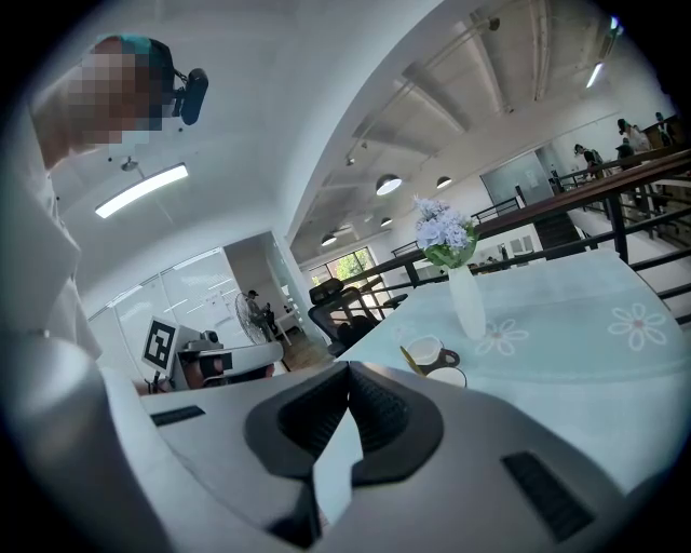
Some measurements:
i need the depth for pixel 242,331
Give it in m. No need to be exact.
2.2 metres
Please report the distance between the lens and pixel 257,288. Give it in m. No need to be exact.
3.6 metres
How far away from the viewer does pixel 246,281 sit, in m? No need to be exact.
3.5 metres
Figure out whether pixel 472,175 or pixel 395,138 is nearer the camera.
pixel 395,138
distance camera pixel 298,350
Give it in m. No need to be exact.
3.4 metres
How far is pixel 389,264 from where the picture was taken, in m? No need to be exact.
1.3 metres
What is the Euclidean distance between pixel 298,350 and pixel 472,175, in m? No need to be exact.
7.0 metres
